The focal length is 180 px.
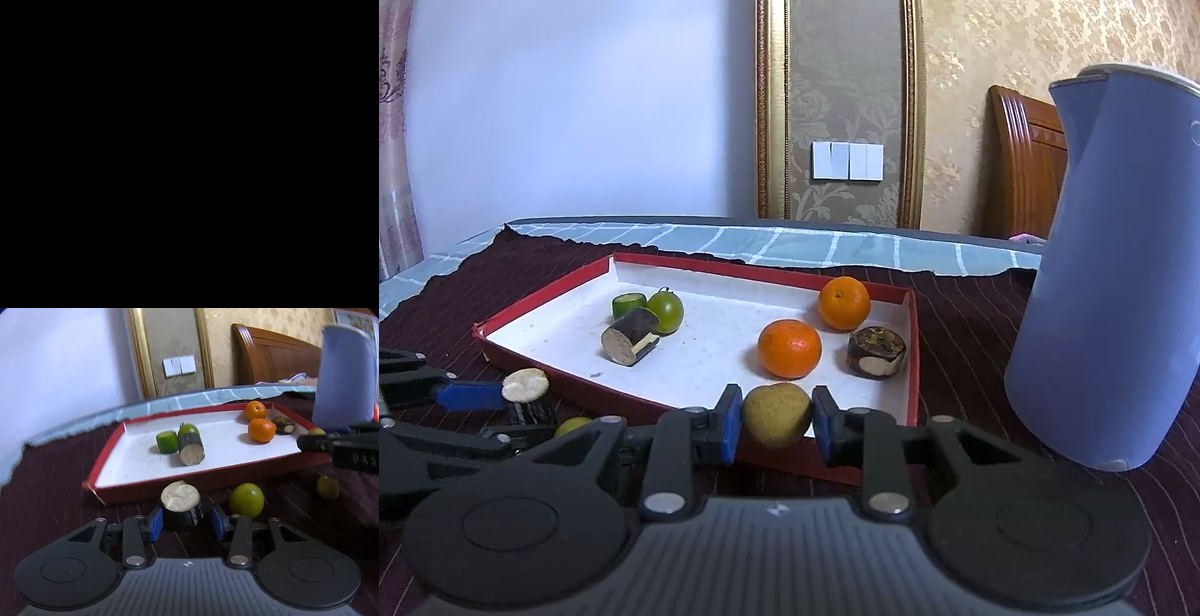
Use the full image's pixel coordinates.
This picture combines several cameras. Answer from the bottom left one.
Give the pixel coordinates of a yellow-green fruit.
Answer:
(317, 431)

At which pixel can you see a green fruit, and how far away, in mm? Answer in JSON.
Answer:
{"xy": [246, 500], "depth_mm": 141}

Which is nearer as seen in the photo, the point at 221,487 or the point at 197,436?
the point at 221,487

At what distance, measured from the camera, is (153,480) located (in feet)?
0.556

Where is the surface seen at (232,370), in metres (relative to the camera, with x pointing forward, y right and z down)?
(1.004, 0.287, -0.613)

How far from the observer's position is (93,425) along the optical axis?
1.531ft

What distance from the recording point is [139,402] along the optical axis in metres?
0.574

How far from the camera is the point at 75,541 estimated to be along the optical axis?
0.232 ft

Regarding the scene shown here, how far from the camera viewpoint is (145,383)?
76.2 cm

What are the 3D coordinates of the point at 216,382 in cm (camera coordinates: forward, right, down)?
(99.8, 17.7, -50.8)

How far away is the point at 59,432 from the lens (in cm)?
49.4

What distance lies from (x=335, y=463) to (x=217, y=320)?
1115mm

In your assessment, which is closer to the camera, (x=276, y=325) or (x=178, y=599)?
(x=178, y=599)

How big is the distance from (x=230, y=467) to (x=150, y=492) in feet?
0.279

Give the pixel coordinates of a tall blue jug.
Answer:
[346,377]

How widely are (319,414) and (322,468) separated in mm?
165

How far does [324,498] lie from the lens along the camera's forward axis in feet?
0.499

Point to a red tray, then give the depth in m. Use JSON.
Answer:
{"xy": [151, 483], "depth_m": 0.171}

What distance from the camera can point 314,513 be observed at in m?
0.145

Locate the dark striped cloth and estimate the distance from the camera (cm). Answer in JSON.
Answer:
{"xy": [47, 485], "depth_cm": 24.3}

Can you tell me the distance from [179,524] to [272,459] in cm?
11.8

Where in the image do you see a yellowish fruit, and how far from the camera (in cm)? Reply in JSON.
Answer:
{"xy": [327, 487], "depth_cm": 14.7}

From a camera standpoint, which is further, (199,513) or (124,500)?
(124,500)
